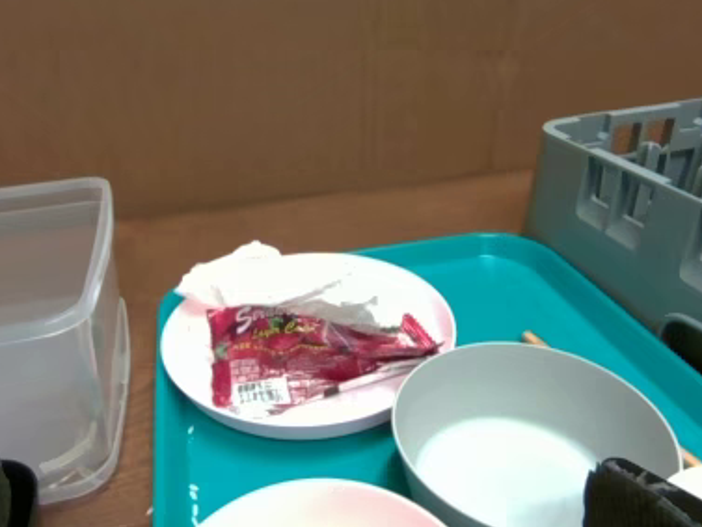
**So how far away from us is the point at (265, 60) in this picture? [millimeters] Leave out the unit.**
559

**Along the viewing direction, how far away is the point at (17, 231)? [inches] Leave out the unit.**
15.5

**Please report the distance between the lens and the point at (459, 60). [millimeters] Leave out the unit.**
606

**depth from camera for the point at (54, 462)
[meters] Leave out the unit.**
0.291

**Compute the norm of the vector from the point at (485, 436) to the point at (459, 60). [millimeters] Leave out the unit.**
407

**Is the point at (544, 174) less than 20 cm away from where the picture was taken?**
no

